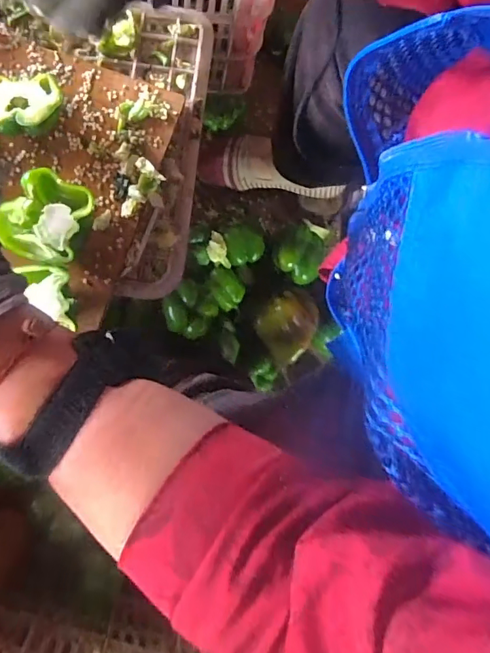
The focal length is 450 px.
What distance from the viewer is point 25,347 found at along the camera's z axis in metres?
0.226

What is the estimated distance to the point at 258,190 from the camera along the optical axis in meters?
0.730

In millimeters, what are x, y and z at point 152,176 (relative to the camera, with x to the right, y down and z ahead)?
(-94, -156, 418)

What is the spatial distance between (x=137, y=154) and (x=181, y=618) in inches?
14.09

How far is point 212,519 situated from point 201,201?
0.573 metres

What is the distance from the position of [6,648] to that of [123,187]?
0.462 metres

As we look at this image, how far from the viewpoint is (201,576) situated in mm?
227

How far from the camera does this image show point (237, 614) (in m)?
0.229

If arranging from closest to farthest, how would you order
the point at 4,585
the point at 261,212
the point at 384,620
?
the point at 384,620, the point at 4,585, the point at 261,212

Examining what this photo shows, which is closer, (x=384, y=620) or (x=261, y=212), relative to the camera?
(x=384, y=620)

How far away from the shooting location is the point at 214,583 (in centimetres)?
22.7

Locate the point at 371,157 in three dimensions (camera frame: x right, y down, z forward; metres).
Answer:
(0.071, -0.102, 0.258)

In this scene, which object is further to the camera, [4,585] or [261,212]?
[261,212]

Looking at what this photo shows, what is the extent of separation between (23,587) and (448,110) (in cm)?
62.7

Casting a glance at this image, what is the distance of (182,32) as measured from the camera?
1.425 ft

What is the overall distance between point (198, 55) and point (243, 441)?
40.8 centimetres

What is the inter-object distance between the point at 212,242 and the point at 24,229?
0.330m

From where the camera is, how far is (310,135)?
0.518 meters

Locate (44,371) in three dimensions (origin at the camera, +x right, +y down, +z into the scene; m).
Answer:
(-0.103, 0.018, 0.226)

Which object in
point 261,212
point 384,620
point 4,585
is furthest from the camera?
point 261,212

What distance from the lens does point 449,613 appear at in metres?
0.191

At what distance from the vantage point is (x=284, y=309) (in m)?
0.675
